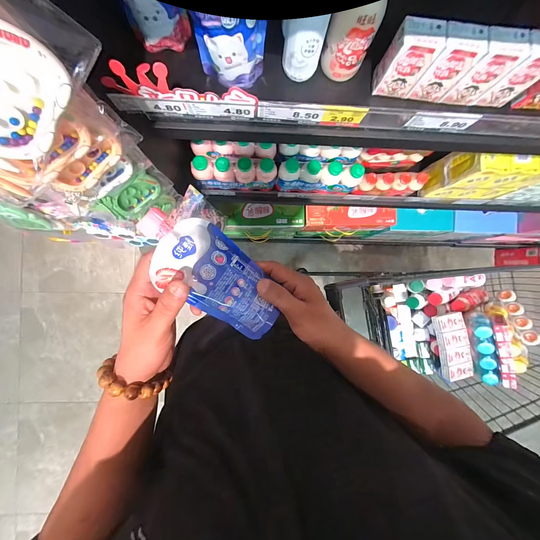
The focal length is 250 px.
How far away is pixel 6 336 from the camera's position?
126.9 centimetres

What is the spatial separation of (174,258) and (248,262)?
0.083 metres

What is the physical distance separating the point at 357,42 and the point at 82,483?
577mm

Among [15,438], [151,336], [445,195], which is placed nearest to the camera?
[151,336]

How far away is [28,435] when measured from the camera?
1279mm

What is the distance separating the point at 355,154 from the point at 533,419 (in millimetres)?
787

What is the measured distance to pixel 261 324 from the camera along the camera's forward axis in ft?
0.923

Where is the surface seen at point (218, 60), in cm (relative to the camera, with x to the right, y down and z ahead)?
(-6.6, -26.6, 31.4)

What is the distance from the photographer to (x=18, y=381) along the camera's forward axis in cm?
127.7

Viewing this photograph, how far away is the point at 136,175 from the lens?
0.341m

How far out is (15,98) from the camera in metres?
0.158

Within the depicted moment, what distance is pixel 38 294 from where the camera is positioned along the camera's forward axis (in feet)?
4.274

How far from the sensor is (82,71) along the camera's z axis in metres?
0.175

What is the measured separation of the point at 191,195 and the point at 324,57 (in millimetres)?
393

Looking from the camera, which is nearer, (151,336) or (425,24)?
(151,336)

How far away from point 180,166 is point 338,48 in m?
0.427

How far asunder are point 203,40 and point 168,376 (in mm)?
412

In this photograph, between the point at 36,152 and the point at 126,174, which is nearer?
the point at 36,152

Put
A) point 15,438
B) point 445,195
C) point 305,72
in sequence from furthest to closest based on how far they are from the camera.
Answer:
point 15,438 > point 445,195 > point 305,72

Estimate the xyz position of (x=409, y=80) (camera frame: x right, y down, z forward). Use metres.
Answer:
(0.188, -0.256, 0.334)

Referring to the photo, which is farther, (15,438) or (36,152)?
(15,438)

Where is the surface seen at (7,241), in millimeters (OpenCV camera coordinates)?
(-1332, -146, 1256)

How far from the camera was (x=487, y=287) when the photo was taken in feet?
3.104
